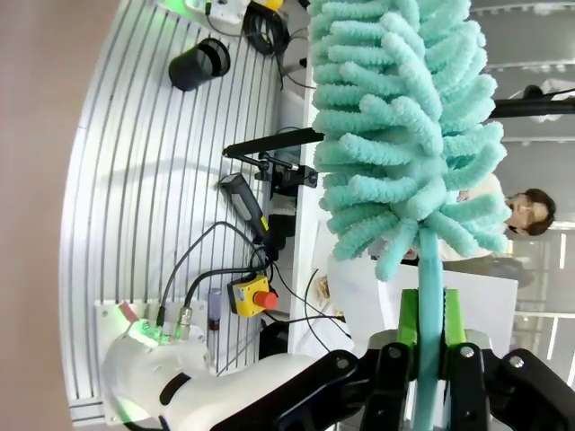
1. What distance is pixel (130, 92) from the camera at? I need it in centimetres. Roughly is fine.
45 centimetres.
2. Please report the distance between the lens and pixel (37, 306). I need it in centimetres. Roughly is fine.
I'd say 28 centimetres.
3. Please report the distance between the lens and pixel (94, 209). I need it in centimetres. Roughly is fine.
Close to 43 centimetres.
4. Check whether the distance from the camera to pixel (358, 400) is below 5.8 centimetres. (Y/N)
N
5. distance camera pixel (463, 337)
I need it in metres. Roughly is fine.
I'd estimate 0.11 metres.
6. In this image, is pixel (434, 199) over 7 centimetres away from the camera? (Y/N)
Y
